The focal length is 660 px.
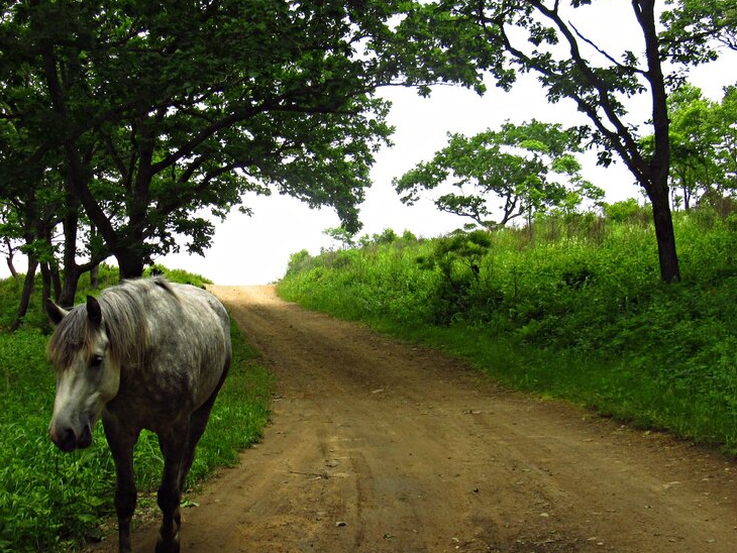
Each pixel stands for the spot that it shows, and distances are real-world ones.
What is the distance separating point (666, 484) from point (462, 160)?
30435mm

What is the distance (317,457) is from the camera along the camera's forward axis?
319 inches

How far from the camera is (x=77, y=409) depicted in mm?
3867

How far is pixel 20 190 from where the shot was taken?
10.4 meters

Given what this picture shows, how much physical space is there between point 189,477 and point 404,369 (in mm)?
8381

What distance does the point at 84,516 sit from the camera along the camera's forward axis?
527cm

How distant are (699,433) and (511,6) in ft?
35.6

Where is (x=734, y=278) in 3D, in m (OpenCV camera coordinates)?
(7.11, 0.05, 13.43)

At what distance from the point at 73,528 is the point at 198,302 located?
216cm

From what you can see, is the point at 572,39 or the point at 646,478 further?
the point at 572,39

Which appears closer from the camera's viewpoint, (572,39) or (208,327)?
(208,327)

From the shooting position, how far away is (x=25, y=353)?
47.6ft

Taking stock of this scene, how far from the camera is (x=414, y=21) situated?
15073 mm

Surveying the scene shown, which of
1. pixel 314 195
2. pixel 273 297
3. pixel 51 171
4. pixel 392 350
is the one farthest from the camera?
pixel 273 297

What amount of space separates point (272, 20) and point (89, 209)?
608 cm

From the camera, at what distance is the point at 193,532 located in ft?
18.0

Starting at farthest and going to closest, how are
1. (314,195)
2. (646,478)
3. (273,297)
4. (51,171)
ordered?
(273,297) → (314,195) → (51,171) → (646,478)

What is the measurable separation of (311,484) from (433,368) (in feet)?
26.7

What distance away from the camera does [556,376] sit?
12.2 m

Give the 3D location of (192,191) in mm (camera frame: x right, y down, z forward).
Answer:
(-4596, -2201, 17056)

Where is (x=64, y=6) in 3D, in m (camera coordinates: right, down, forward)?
(-4.75, -4.19, 10.20)

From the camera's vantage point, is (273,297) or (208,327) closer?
(208,327)

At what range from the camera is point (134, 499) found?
4661 mm
